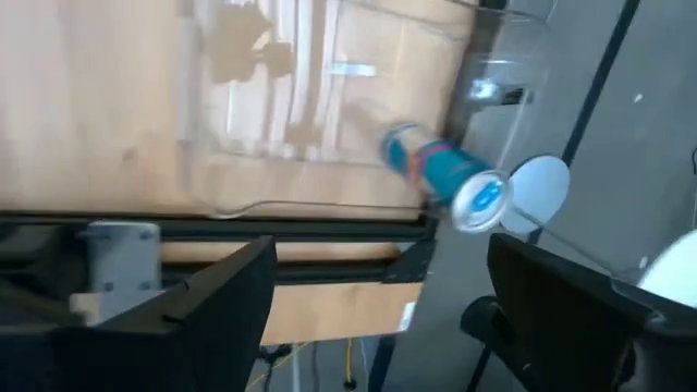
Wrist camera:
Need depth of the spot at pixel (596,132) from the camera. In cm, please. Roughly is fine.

166 centimeters

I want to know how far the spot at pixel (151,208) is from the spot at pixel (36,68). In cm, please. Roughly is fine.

14 centimeters

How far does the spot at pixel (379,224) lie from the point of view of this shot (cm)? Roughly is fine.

41 centimeters

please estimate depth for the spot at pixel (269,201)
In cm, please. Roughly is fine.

37 centimeters

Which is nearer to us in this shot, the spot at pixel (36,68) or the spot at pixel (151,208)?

the spot at pixel (36,68)

